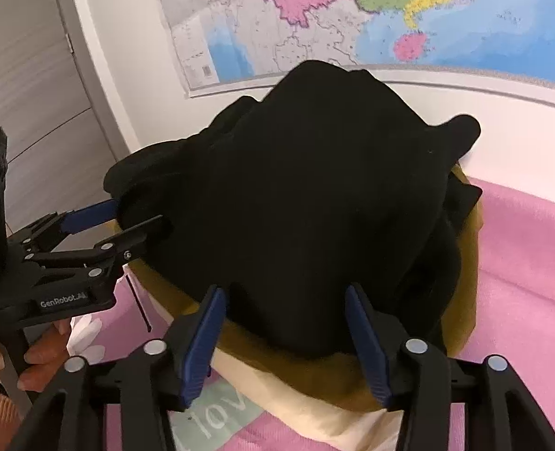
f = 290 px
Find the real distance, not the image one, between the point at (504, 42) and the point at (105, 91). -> 142.5 cm
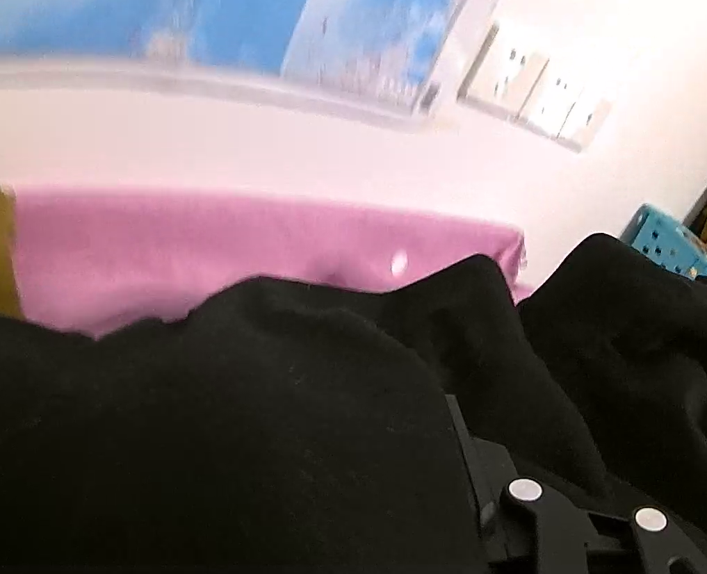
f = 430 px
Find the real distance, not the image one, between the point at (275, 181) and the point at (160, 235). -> 11.4 cm
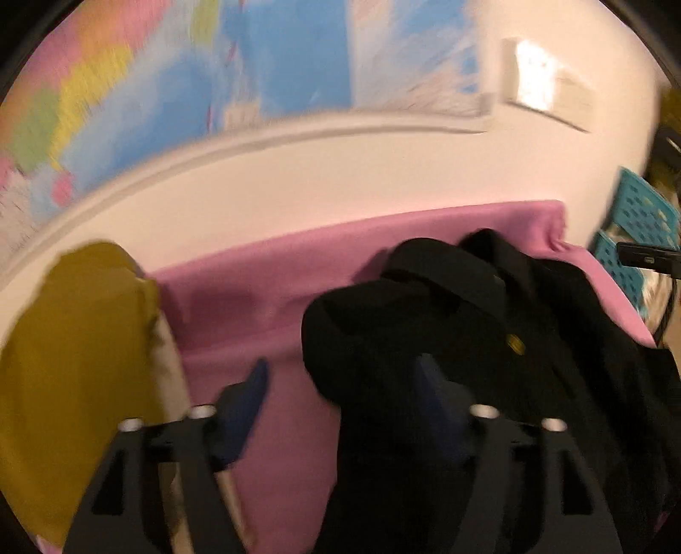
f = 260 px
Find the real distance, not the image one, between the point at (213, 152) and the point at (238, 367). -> 16.4 cm
